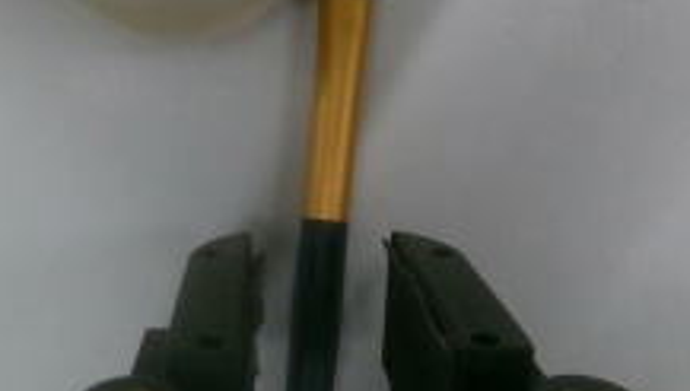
camera-to-spot at pixel (538, 198) distance (centimeters): 12.2
camera-to-spot at pixel (561, 90) distance (centimeters): 12.1
camera-to-spot at pixel (634, 192) distance (centimeters): 12.4
camera-to-spot at pixel (87, 357) distance (centimeters): 11.1
camera-to-spot at pixel (186, 341) distance (centimeters): 7.3
camera-to-spot at pixel (287, 278) distance (centimeters): 11.1
depth at the spot at pixel (672, 27) (centimeters): 12.4
